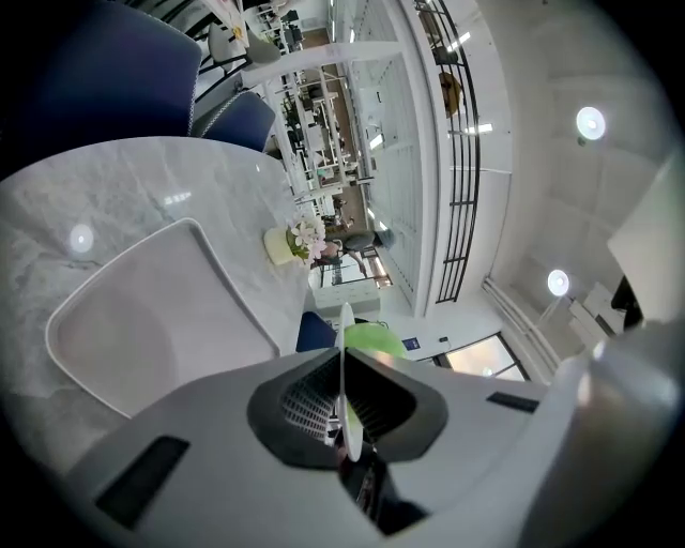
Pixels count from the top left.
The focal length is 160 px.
- What's the camera depth reading for the point at x=473, y=197 in meters?
- 2.43 meters
- What's the camera depth reading for the point at x=366, y=302 in meters?
- 4.06 meters
- What's the camera depth reading for the point at x=355, y=304 in meters?
- 4.09 meters
